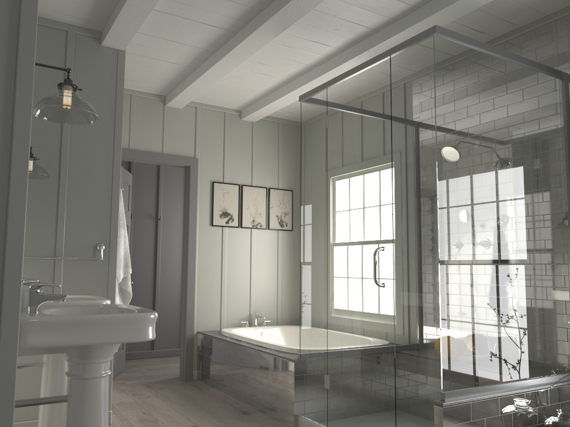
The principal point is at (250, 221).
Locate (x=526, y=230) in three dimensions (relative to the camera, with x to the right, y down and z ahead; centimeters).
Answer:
(159, 5, 283)

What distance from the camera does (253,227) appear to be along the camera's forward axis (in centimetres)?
525

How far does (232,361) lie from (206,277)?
40.9 inches

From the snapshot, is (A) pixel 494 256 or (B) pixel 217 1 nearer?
(A) pixel 494 256

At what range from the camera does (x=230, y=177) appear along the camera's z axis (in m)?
5.17

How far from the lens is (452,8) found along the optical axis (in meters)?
3.00

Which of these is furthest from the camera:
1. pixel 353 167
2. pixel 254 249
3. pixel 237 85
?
pixel 254 249

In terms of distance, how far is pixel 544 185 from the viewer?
2.95 m

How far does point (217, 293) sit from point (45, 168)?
88.9 inches

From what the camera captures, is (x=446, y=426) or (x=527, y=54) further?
(x=527, y=54)

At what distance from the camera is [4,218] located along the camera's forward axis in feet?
5.24

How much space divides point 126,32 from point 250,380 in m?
2.75

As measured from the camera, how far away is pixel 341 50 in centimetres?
382

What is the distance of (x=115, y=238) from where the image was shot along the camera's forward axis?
351cm

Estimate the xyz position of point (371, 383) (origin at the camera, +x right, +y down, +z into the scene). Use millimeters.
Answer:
(688, 928, 2813)

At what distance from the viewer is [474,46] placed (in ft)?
8.88

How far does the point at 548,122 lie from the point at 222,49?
7.52 ft

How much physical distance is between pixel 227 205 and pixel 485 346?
305 cm

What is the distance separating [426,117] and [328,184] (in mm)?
857

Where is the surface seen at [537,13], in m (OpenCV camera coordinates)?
(1.88, -1.36, 3.23)

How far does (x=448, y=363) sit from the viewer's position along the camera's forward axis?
2422mm

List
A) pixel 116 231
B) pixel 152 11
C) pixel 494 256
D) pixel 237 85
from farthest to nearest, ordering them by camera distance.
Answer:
1. pixel 237 85
2. pixel 116 231
3. pixel 152 11
4. pixel 494 256

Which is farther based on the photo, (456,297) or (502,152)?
(502,152)
